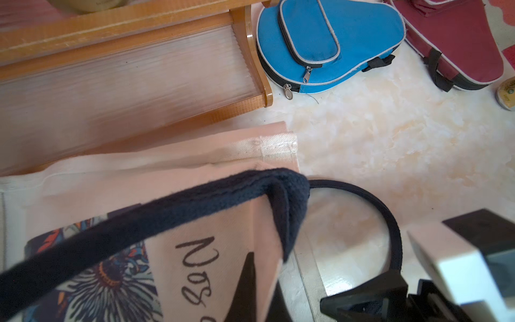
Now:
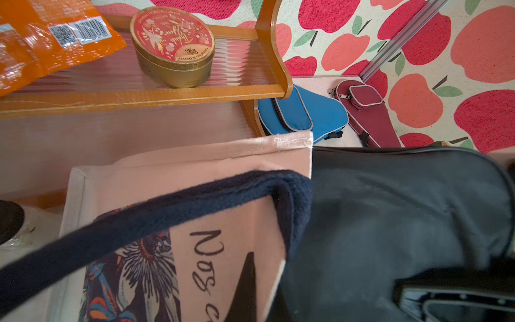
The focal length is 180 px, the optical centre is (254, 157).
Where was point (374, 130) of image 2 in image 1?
[453, 46]
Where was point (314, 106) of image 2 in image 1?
[345, 18]
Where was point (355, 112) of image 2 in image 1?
[419, 18]
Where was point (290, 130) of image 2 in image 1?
[306, 63]
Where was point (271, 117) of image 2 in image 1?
[276, 48]
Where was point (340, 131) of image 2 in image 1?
[390, 55]
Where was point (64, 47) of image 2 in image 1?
out of view
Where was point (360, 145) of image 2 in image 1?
[425, 74]
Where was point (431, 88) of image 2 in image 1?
out of view
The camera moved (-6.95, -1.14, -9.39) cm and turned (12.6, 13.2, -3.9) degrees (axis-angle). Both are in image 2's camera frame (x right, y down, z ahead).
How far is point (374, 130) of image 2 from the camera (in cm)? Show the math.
Same point in image 1: (453, 46)
Lens distortion: small, but non-square pixels can throw off triangulation
Depth ≈ 54.1 cm
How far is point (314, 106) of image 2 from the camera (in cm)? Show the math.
Same point in image 1: (345, 18)
Lens distortion: small, but non-square pixels can throw off triangulation
Depth ≈ 48.5 cm
